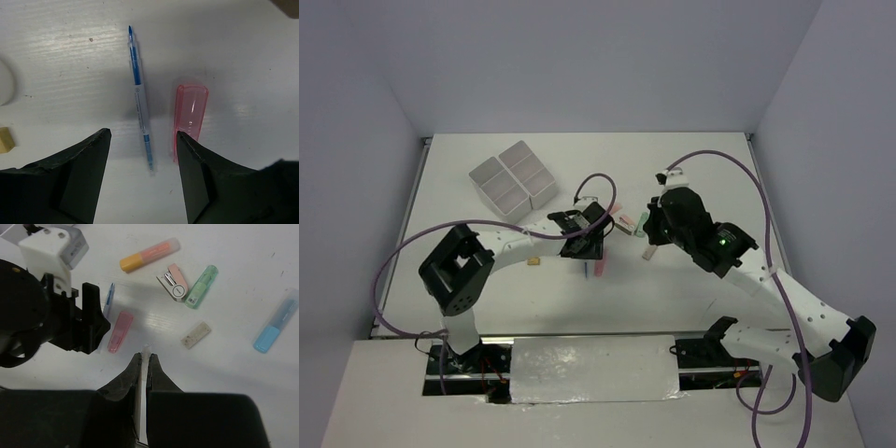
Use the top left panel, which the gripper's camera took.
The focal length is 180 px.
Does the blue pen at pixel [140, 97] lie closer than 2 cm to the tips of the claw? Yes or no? No.
